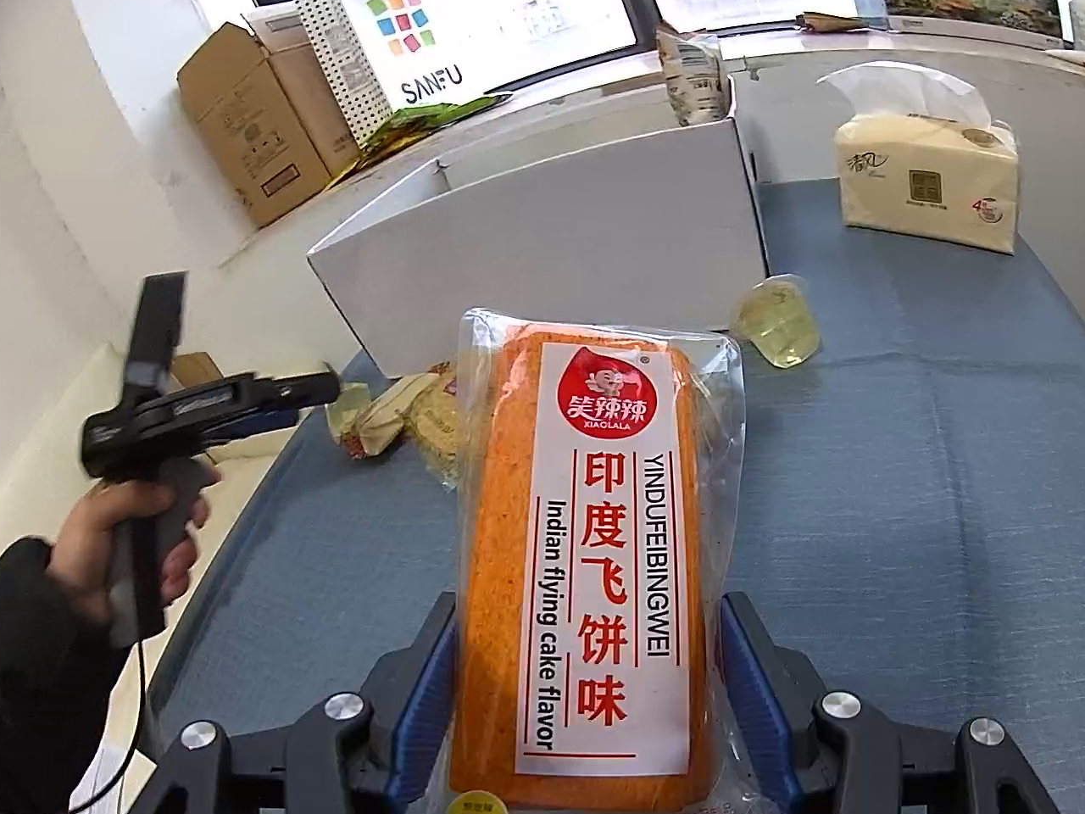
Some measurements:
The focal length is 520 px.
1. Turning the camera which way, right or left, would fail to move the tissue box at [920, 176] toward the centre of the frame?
Left.
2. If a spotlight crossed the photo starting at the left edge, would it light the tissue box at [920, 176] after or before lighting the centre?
After.
